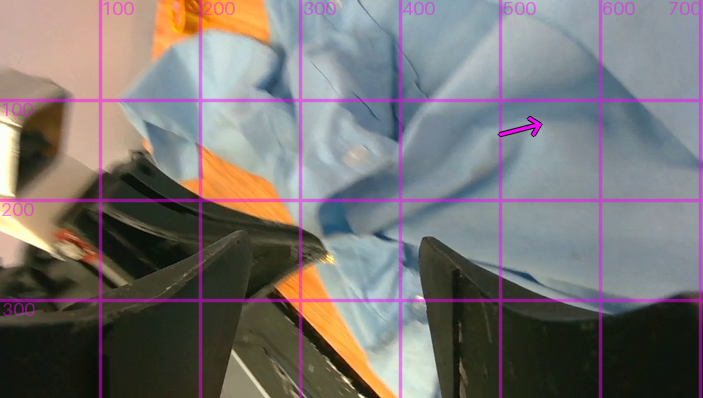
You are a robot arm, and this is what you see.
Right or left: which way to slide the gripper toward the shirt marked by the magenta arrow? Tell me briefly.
From what I can see, right.
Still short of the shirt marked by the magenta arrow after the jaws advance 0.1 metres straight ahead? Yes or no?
no
